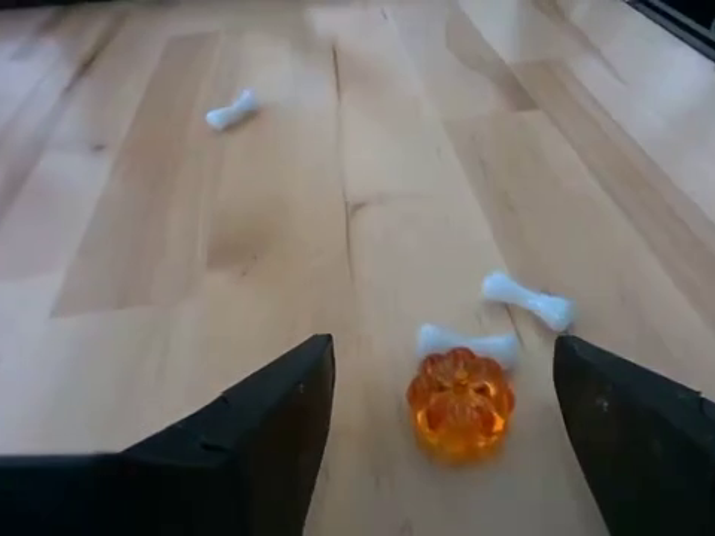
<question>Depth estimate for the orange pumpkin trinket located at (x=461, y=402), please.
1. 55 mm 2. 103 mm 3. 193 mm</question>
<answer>2</answer>
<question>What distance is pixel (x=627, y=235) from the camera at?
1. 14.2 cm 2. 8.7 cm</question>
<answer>1</answer>
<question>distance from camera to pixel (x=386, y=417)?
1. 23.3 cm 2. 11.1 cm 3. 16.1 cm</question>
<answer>2</answer>
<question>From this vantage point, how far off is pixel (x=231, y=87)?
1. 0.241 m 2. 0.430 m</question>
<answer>1</answer>
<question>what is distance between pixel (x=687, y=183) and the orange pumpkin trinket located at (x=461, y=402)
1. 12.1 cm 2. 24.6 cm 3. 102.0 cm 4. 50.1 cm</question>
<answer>1</answer>
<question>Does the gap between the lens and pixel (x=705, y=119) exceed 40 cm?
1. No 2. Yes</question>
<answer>1</answer>
